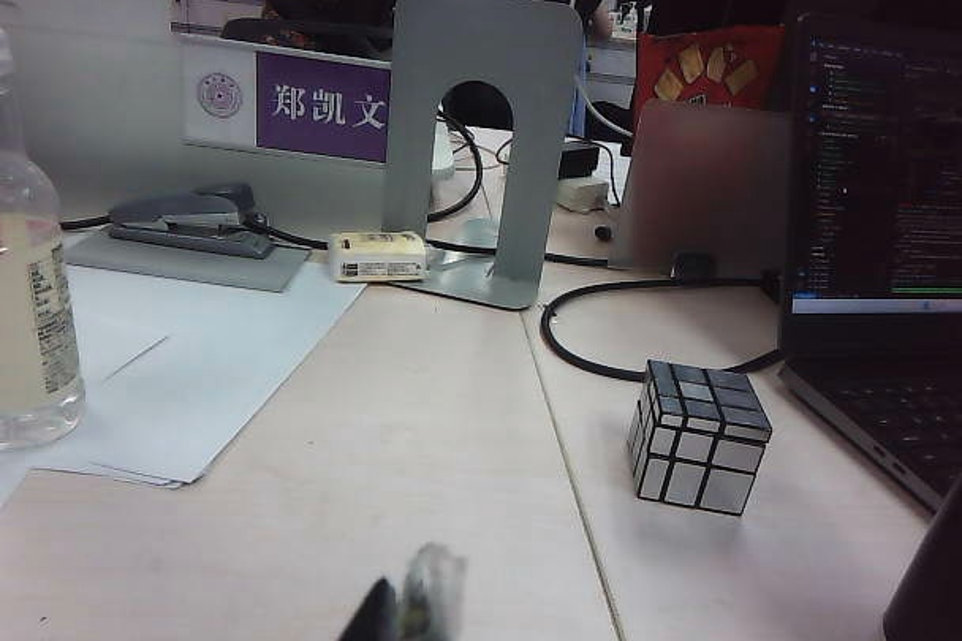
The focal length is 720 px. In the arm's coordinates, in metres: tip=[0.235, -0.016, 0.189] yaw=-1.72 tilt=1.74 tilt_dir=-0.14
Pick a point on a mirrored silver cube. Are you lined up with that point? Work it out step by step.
Mirrored silver cube: at (698, 436)
Spot straight below the gripper: below the picture
Offset right in the picture ≈ 0.139 m
Offset up in the picture ≈ 0.252 m
Picture right, in the arm's axes = (cos(yaw), sin(yaw)) = (cos(-1.72), sin(-1.72)) = (-0.149, -0.989)
Picture up, in the arm's axes = (-sin(yaw), cos(yaw)) = (0.989, -0.149)
Move = offset right × picture right + offset up × picture up = 0.139 × (-0.149, -0.989) + 0.252 × (0.989, -0.149) = (0.229, -0.175) m
New position = tip + move = (0.235, -0.016) + (0.229, -0.175) = (0.464, -0.191) m
Length of the move = √(0.229² + (-0.175)²) = 0.288 m
Lined up (within 0.02 m)? 0.288 ≥ 0.02, so no
